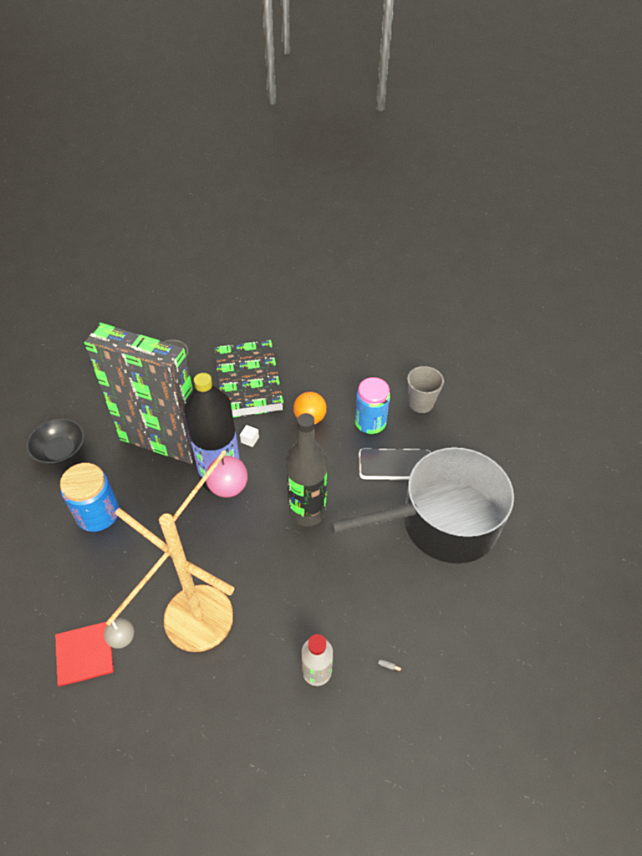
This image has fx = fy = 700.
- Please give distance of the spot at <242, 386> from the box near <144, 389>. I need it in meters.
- 0.30 m
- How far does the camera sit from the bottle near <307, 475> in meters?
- 1.27 m
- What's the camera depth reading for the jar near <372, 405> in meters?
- 1.48 m
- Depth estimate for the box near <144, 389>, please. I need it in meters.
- 1.35 m
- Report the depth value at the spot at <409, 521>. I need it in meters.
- 1.37 m
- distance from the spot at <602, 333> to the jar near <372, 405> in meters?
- 0.69 m
